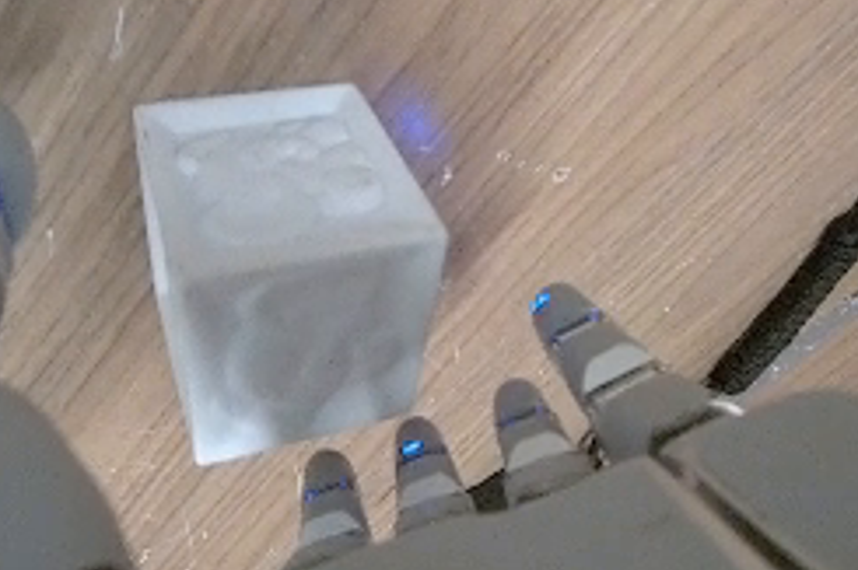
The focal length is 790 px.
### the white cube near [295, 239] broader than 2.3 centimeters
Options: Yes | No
Yes

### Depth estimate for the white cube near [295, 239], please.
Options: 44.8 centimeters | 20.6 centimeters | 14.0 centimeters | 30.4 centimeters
14.0 centimeters

